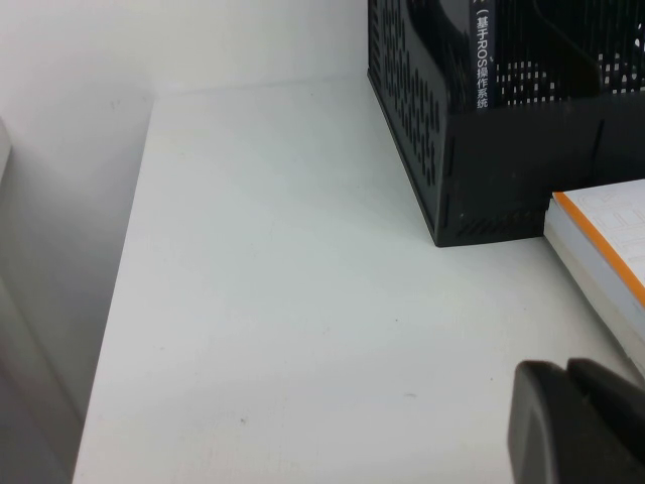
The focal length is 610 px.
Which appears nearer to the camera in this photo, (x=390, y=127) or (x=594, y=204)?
(x=594, y=204)

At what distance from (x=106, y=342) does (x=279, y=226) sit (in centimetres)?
13.5

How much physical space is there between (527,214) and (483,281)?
0.177 ft

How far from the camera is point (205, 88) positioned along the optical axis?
1.886ft

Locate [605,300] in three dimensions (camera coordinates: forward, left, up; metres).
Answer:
(0.318, -0.148, -0.026)

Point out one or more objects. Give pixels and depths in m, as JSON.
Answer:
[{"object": "white book", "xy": [605, 252], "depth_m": 0.313}]

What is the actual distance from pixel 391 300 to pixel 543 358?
0.086m

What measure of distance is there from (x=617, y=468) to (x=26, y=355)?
2.283 feet

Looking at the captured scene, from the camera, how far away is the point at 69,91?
1.837ft

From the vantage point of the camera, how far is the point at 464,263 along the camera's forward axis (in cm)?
37.5

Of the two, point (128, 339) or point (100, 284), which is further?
point (100, 284)

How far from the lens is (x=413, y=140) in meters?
0.426

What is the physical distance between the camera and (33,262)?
664 mm

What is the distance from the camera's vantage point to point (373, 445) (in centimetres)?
28.0

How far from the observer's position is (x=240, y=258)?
38.8 centimetres

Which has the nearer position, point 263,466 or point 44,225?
point 263,466

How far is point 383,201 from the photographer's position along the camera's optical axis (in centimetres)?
43.0

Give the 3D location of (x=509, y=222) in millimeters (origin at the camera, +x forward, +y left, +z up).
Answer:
(380, -119, 17)
